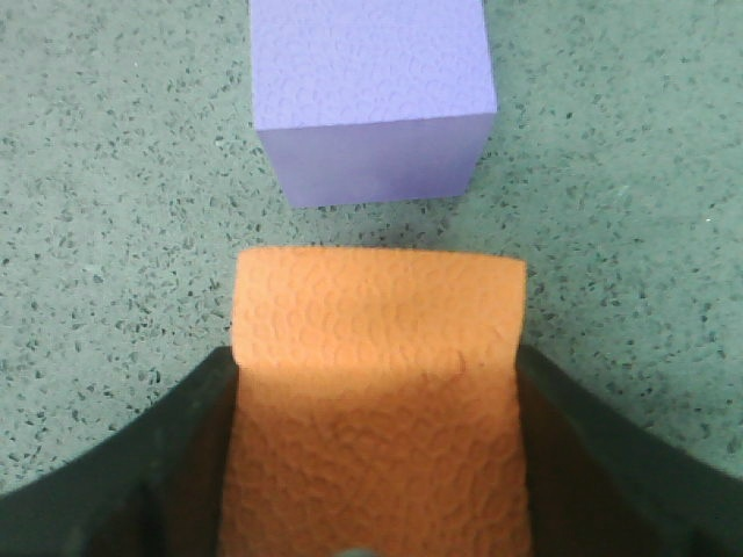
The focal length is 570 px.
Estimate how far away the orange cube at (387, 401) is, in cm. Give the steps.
Physical span ≈ 5.1 cm
Edge pixels: (237, 401), (518, 401)
Span in the image = 518 − 237 = 281 px
Depth = focal length × physical span / span in the image = 570 × 5.1 / 281 = 10.3 cm
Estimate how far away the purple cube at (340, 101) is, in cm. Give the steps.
Physical span ≈ 6.0 cm
Edge pixels: (253, 104), (496, 96)
Span in the image = √((496 − 253)² + (104 − 96)²) = 243 px
Depth = focal length × physical span / span in the image = 570 × 6.0 / 243 = 14.1 cm
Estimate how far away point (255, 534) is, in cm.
9.7
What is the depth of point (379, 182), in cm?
17.9
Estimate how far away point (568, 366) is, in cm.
18.1
